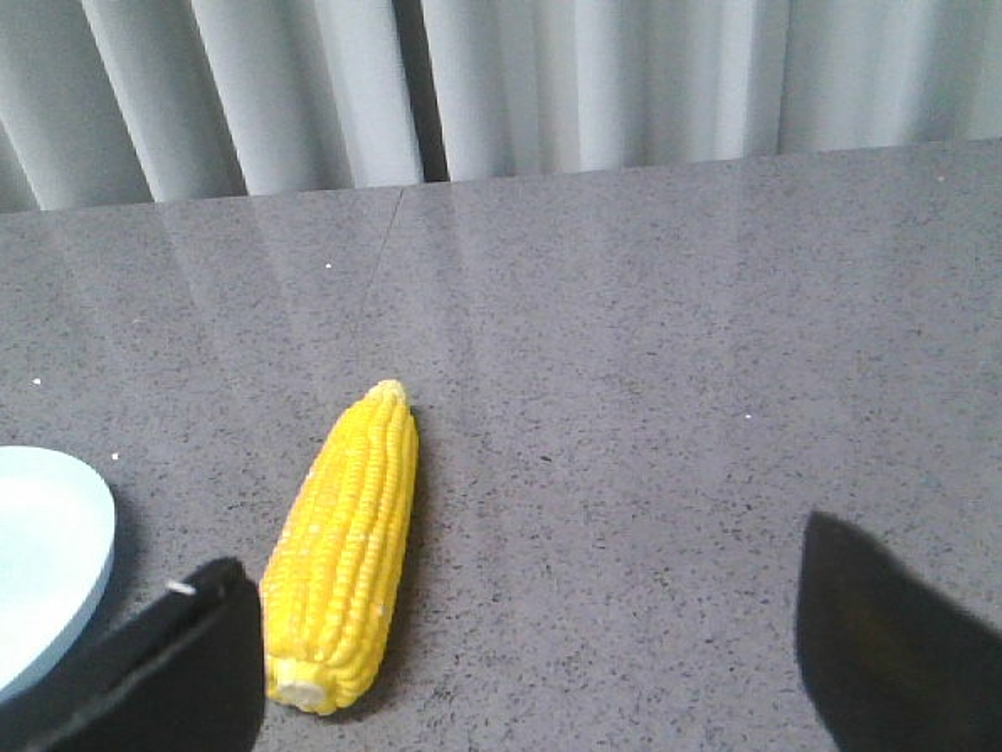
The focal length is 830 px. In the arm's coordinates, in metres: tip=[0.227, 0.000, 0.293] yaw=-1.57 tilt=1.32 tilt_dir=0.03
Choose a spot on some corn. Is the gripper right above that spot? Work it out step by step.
Corn: at (343, 545)
Where the gripper would land: below the picture
Gap right in the picture ≈ -0.088 m
Gap up in the picture ≈ 0.148 m
Picture right, in the arm's axes = (cos(yaw), sin(yaw)) = (cos(-1.57), sin(-1.57)) = (0.001, -1.000)
Picture up, in the arm's axes = (-sin(yaw), cos(yaw)) = (1.000, 0.001)
Move = gap right * picture right + gap up * picture up = -0.088 * (0.001, -1.000) + 0.148 * (1.000, 0.001) = (0.148, 0.088) m
Target = tip + move = (0.227, 0.000) + (0.148, 0.088) = (0.375, 0.088) m
Distance to move = sqrt(0.148^2 + 0.088^2) = 0.172 m
Lined up (within 0.02 m)? 0.172 >= 0.02, so no
